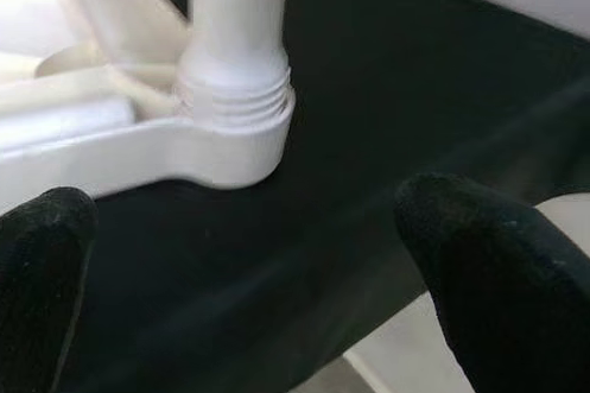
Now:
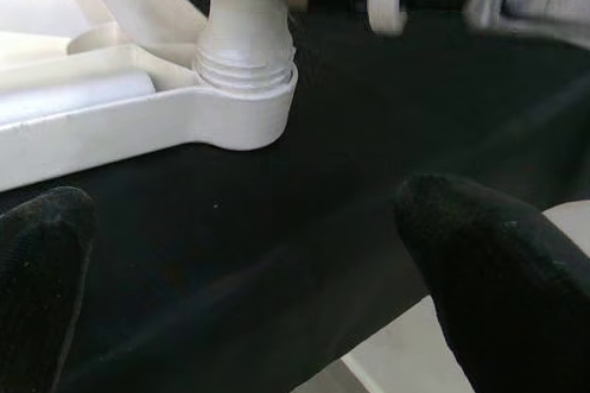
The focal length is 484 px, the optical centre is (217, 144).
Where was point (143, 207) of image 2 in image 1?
[114, 256]
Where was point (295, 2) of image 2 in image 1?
moved
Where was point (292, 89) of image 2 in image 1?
[288, 118]
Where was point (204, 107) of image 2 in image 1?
[186, 140]
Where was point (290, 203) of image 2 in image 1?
[283, 250]
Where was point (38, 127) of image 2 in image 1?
out of view
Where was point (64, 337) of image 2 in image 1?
on the gripper
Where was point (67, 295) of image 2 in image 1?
on the gripper
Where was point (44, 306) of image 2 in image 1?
on the gripper
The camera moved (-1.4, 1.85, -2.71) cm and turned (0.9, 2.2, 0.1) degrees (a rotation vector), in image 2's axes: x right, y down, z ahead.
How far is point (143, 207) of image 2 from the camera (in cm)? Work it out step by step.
Match in image 1: (114, 256)
Lens distortion: small
Without the rotation = (114, 256) rotated by (-0.9, -2.2, -0.1) degrees = (94, 265)
Disparity in y = 265 - 207 = 58 px
Pixels from centre = 265 - 144 = 121 px
Depth = (focal length * move down - pixels from centre * move ahead) / disparity = (484 * 1.85 - 121 * (-2.71)) / 58 = (895.4 - (-327.91)) / 58 = 1223.31 / 58 = 21.1 cm
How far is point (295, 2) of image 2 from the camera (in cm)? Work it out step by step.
Match in image 1: it moved, so can't triangulate
Estimated depth ~ 19.1 cm
